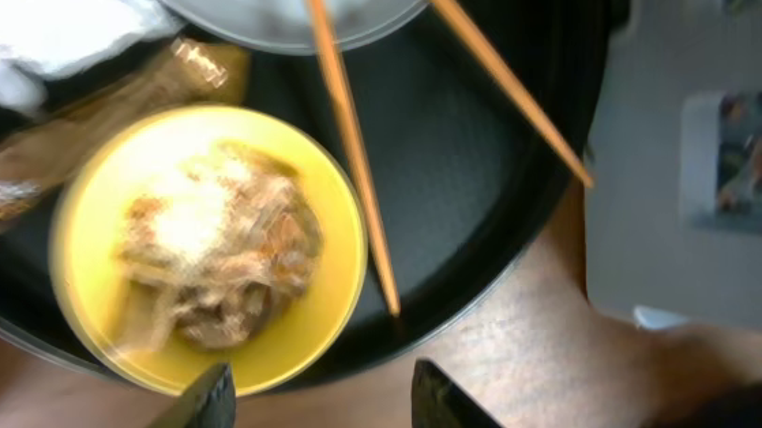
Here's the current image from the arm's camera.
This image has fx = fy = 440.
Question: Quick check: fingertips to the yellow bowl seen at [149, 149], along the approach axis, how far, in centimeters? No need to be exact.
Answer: 10

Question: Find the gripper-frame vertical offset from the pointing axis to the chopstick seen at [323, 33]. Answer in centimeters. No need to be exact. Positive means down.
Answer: -6

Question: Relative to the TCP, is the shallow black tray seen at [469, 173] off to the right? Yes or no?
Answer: yes

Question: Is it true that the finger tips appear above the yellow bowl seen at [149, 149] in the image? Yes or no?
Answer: no

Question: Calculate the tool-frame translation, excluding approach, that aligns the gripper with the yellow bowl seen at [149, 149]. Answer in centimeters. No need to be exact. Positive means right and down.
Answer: [-7, -2]

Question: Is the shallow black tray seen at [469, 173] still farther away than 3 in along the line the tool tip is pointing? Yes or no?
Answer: yes

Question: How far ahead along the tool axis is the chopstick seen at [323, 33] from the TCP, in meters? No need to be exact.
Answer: 0.14

